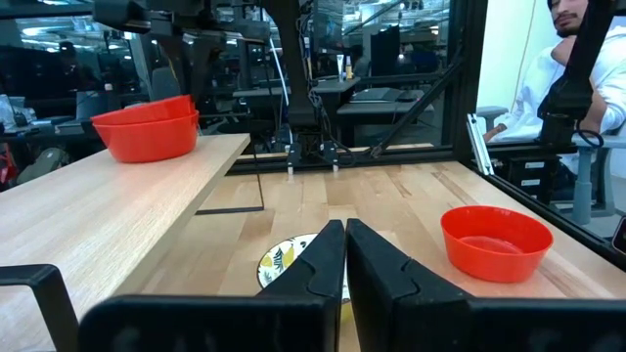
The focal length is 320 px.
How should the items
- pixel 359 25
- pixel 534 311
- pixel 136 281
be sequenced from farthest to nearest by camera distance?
pixel 359 25 → pixel 136 281 → pixel 534 311

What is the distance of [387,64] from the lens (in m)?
2.81

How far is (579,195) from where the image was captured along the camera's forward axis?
1.19 m

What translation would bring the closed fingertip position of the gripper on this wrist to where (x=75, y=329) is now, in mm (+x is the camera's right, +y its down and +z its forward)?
(-107, 41, 17)

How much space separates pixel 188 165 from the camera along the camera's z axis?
35.2cm

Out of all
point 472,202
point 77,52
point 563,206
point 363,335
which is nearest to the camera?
point 363,335

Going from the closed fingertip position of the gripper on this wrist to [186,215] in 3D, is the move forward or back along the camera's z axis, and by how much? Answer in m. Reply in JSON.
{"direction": "forward", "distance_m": 0.133}

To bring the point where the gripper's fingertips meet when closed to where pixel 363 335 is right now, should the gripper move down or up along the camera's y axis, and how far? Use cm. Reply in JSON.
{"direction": "down", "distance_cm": 2.0}

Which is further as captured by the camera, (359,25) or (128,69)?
(128,69)

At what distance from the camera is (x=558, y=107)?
2.366 feet

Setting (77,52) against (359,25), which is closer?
(359,25)

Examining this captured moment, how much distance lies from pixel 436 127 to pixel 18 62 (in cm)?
382.6

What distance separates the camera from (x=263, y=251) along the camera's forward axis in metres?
0.45

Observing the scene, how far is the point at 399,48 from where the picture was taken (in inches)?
110.05

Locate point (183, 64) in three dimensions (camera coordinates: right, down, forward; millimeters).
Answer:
(-160, -139, 381)

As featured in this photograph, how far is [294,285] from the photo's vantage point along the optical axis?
0.200ft

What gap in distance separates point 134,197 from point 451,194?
1.732 ft

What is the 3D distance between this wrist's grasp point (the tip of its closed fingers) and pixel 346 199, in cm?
49.6

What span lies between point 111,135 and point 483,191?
61.4cm

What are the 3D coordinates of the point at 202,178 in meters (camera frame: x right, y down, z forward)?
(-0.110, 0.000, 0.308)

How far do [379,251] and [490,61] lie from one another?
2.15 metres

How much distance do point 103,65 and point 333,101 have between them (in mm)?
2941

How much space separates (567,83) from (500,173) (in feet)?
0.78

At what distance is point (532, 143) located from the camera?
80.6cm

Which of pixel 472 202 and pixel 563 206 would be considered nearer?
pixel 472 202

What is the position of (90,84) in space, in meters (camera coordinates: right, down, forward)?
(-2.201, -0.921, 3.059)

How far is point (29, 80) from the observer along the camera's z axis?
293.6cm
